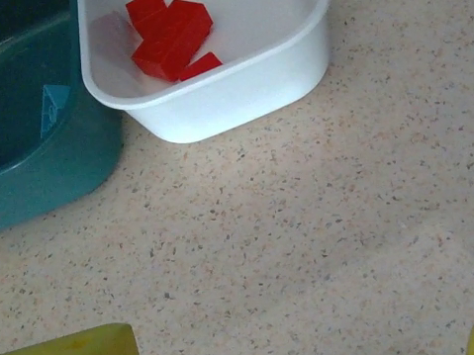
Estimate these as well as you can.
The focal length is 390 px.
The way the teal bin at 48,141 must go, vertically in the frame, to land at the white bin at 266,3 is up.
For the white bin at 266,3 to line up with the gripper, a person would need to move it in this view to the right.
Measured against the teal bin at 48,141, the white bin at 266,3 falls to the right in the image.
